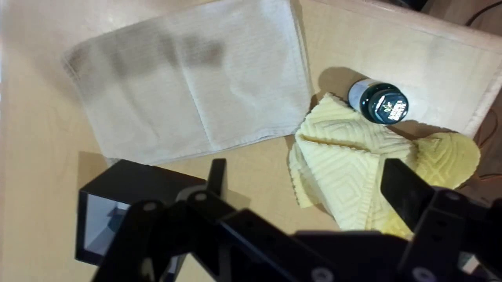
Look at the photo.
- Do you think the dark green bottle is narrow enough for the gripper fingers if they open to 30mm?
- No.
- In screen terms, is the yellow towel at pixel (344, 146) up or down from the dark green bottle?
- Down.
- Right or left? Which way must the yellow towel at pixel (344, 146) be moved for it to appear horizontally centred in the photo?
- Left.
